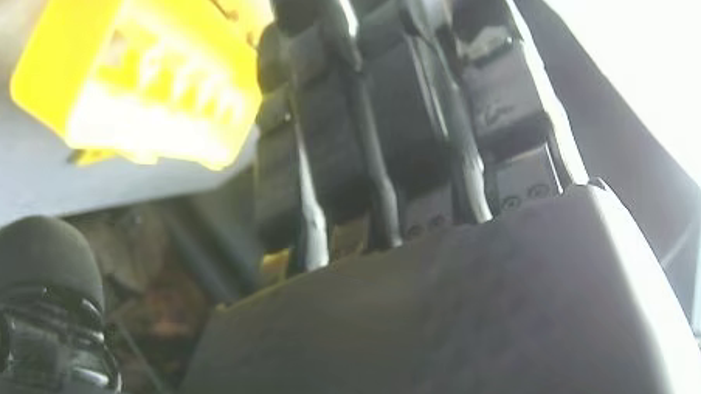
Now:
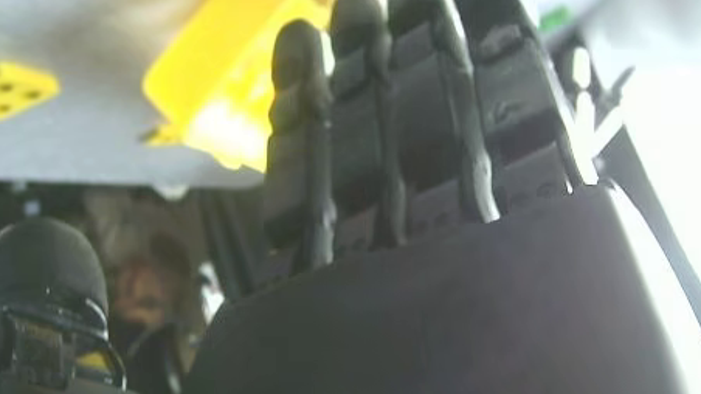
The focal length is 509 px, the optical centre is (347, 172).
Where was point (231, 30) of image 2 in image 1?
[87, 10]
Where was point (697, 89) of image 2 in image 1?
out of view
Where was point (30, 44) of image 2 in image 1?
out of view
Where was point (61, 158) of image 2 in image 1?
out of view
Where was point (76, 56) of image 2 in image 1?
out of view
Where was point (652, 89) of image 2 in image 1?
out of view
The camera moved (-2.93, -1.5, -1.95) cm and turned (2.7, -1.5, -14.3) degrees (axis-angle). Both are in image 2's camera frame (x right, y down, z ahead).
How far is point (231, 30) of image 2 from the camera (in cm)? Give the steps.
In image 1: (87, 10)
Lens distortion: small
Corrected for the turn = (87, 10) rotated by (-2.7, 1.5, 14.3) degrees = (151, -18)
Parallax in x = 151 - 231 = -80 px
Pixels from centre = 151 - 347 = -196 px
Depth = (focal length · move right - pixels from centre · move ahead) / parallax = (509 · (-2.93) - (-196) · (-1.95)) / (-80) = (-1491.37 - 382.2) / (-80) = -1873.57 / (-80) = 23.4 cm
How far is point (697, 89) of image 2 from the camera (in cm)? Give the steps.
In image 1: out of view, so can't triangulate
Estimated depth ≈ 54.1 cm
